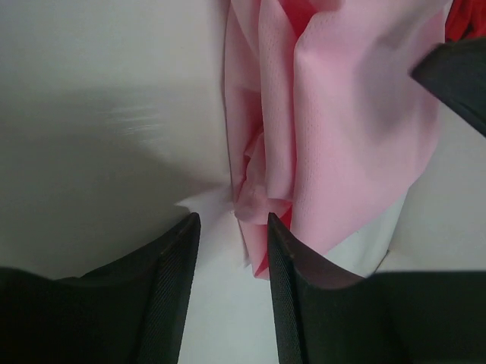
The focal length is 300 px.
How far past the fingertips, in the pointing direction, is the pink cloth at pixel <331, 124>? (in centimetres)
2.2
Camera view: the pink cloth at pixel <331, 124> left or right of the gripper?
right
